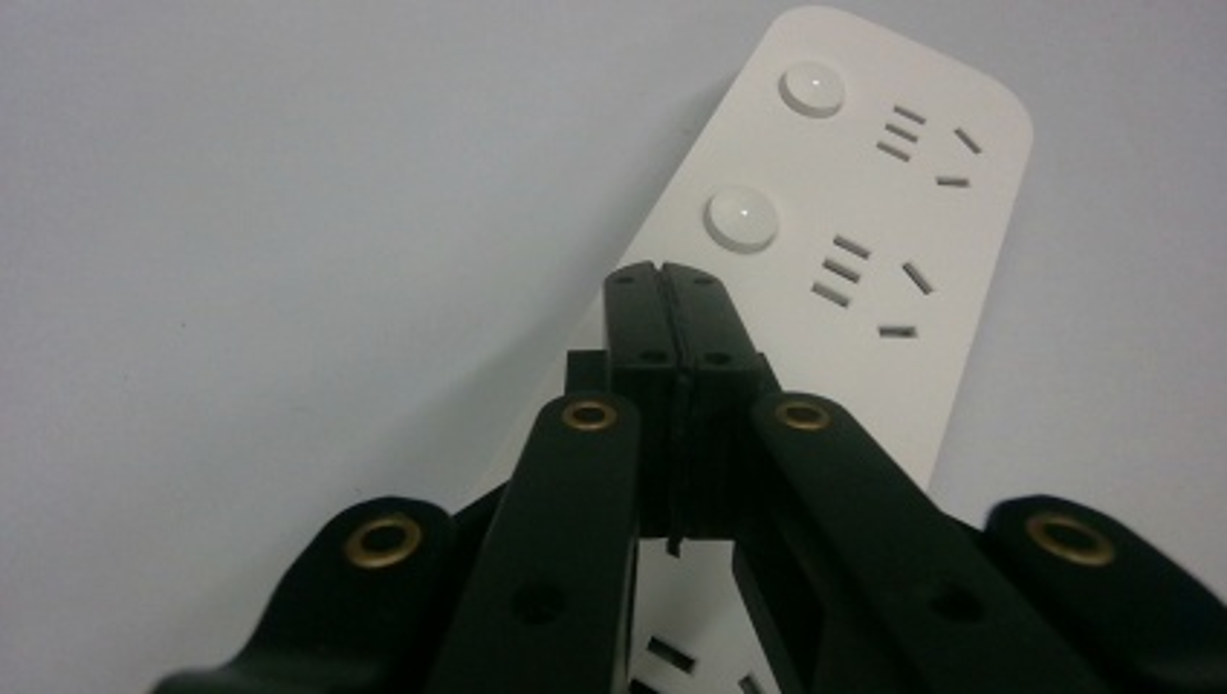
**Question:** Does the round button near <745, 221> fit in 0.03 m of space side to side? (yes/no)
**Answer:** yes

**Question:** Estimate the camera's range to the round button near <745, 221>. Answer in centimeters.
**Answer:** roughly 12.3 cm

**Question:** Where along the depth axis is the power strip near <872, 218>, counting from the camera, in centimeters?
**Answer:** roughly 12.8 cm

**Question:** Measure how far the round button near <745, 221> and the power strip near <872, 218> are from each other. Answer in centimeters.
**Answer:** roughly 2.8 cm

